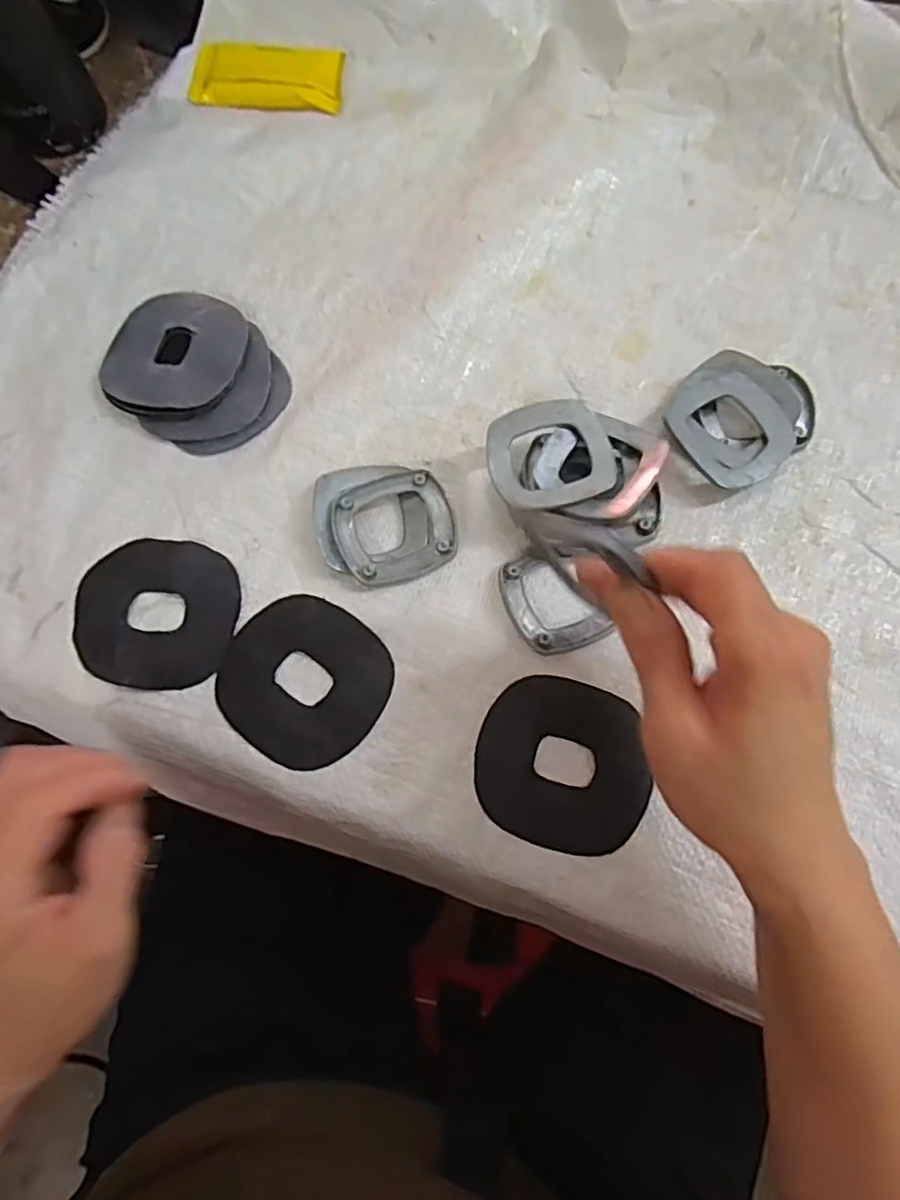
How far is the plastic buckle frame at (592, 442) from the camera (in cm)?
32.9
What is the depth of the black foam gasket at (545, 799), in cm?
30.8
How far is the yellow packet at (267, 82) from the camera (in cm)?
43.4
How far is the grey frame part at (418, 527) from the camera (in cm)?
34.2
